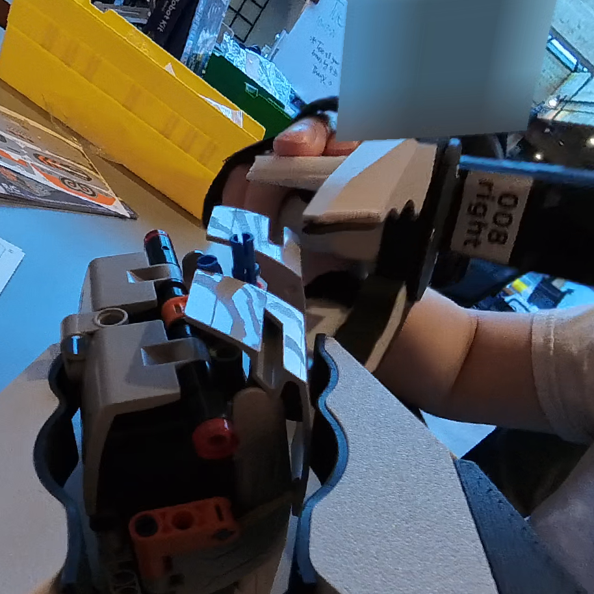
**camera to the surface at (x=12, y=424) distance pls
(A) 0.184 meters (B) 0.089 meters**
B

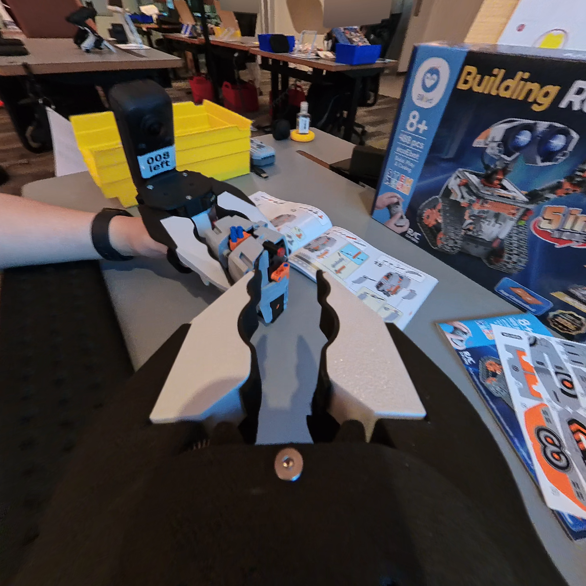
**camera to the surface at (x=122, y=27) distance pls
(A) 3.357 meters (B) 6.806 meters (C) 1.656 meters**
C

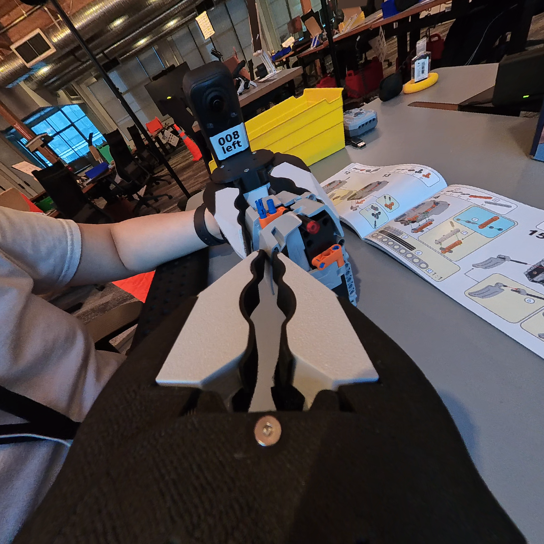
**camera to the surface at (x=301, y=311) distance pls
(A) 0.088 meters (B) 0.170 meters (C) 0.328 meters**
A

